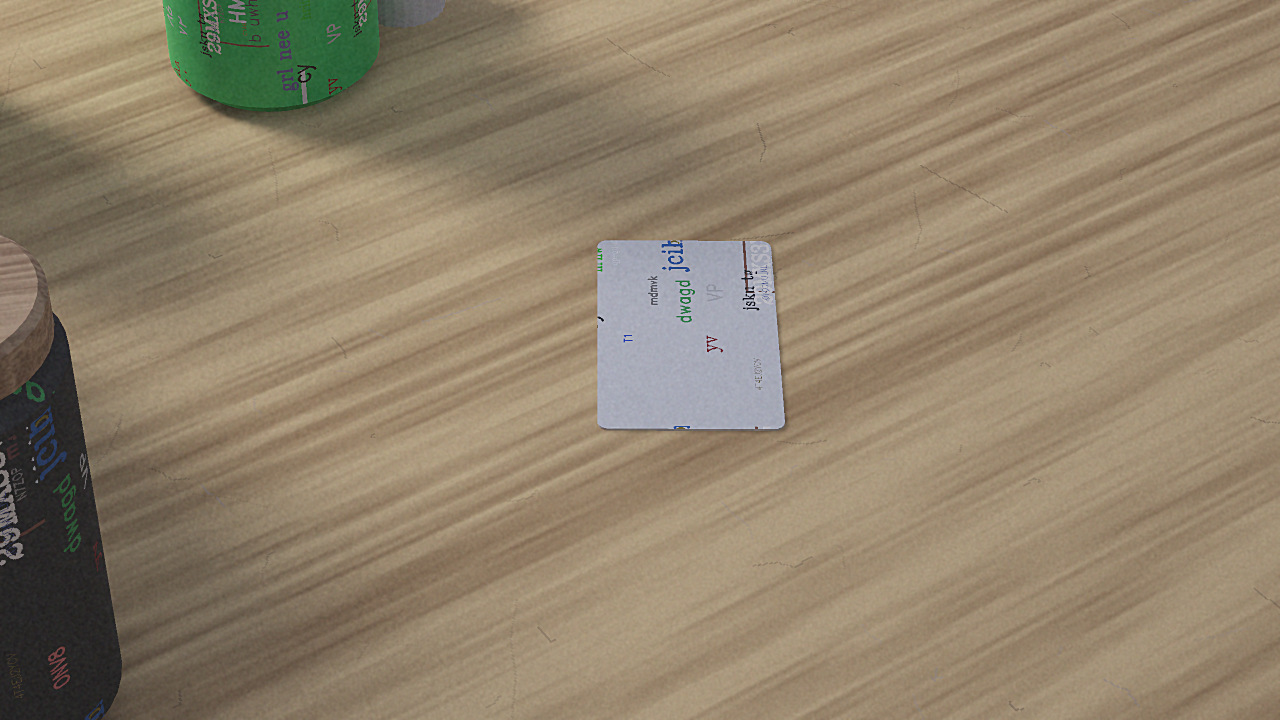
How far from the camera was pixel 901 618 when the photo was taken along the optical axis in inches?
27.71

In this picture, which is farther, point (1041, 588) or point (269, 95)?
point (269, 95)

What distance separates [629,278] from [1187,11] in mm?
247

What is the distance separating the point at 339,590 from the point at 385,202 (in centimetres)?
16.9

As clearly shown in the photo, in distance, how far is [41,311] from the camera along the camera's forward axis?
1.933ft

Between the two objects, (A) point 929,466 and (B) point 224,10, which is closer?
(A) point 929,466

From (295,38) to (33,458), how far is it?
28.0cm

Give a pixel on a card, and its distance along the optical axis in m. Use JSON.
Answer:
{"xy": [687, 337], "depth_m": 0.787}

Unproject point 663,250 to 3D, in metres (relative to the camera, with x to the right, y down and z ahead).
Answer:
(0.007, -0.034, 0.818)

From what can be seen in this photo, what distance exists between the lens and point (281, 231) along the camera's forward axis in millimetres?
823

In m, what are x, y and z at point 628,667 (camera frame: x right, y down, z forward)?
(-0.003, 0.080, 0.689)

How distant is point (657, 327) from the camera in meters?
0.79

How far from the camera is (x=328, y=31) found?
0.85m

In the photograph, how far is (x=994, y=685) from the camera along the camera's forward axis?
27.03 inches

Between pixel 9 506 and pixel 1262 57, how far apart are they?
0.49 metres

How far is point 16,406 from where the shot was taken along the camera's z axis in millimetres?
589

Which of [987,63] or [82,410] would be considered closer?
[82,410]

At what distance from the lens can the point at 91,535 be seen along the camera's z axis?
2.083 feet
